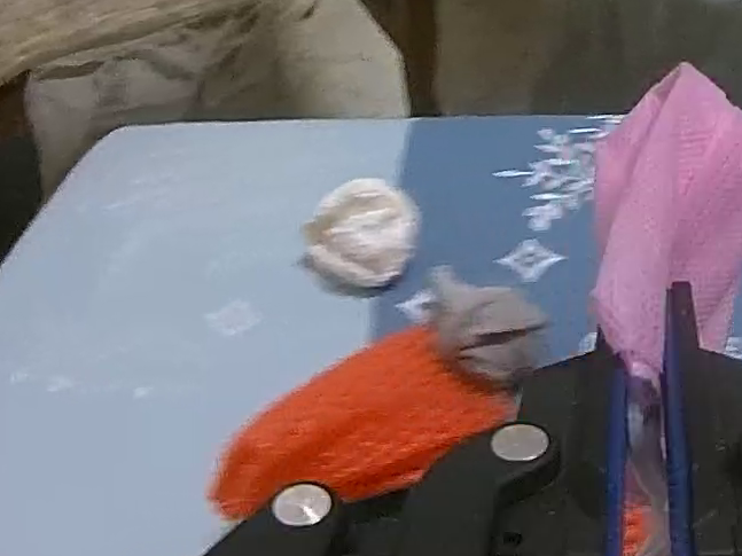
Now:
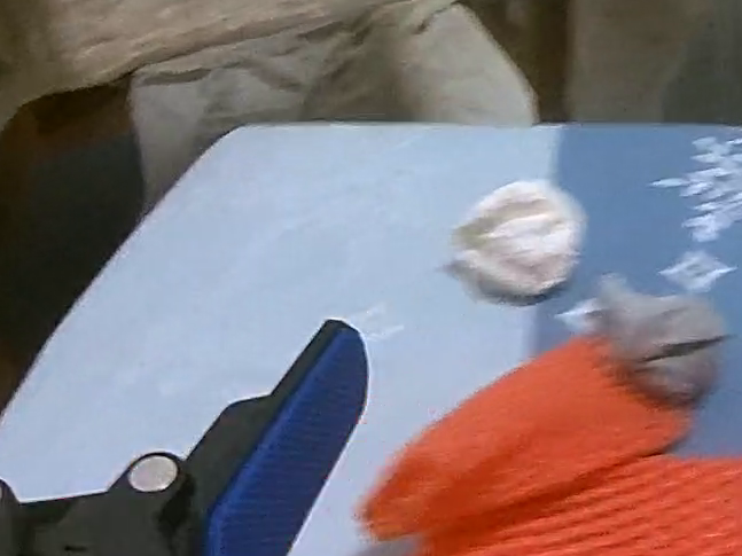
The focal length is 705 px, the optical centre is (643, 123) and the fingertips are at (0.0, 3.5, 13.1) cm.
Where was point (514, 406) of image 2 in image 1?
[339, 393]
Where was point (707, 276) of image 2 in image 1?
[538, 265]
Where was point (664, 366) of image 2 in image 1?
[479, 354]
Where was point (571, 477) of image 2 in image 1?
[392, 460]
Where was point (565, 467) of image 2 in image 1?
[388, 450]
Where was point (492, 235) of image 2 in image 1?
[336, 231]
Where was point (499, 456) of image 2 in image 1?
[320, 440]
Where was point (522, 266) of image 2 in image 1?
[360, 260]
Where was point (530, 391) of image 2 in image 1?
[357, 379]
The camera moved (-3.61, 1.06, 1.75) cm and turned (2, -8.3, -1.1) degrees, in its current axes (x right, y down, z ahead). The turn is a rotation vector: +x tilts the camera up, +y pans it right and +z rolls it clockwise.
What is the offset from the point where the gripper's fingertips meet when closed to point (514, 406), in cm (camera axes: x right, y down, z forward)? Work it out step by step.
Same point in image 1: (339, 393)
Lens distortion: too large to triangulate
Depth by eye ≈ 20.8 cm
Right of the camera ≈ -4.1 cm
Down from the camera ≈ 9.0 cm
Offset = (right, down, depth) - fingertips = (-4.1, 9.0, 20.8) - (0.0, 3.5, 13.1) = (-4.1, 5.5, 7.7) cm
Between the fingers? no
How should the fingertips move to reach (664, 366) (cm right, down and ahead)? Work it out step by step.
Same point in image 1: (479, 354)
Lens distortion: too large to triangulate
Depth by eye ≈ 25.4 cm
Right of the camera ≈ 0.8 cm
Down from the camera ≈ 9.1 cm
Offset = (right, down, depth) - fingertips = (0.8, 9.1, 25.4) - (0.0, 3.5, 13.1) = (0.8, 5.6, 12.3) cm
Between the fingers? no
